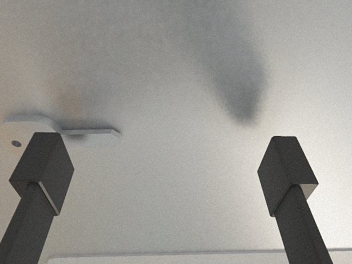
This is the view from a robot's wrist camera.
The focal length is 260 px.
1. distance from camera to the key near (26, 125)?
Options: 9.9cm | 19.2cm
9.9cm
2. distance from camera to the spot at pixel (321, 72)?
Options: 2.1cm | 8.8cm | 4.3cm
8.8cm
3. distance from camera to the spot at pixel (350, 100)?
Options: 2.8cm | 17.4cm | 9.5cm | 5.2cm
9.5cm
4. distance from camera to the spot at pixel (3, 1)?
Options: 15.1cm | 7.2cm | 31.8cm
7.2cm
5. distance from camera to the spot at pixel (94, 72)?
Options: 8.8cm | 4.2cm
8.8cm
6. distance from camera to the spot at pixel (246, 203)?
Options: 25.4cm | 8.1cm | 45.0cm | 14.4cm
14.4cm
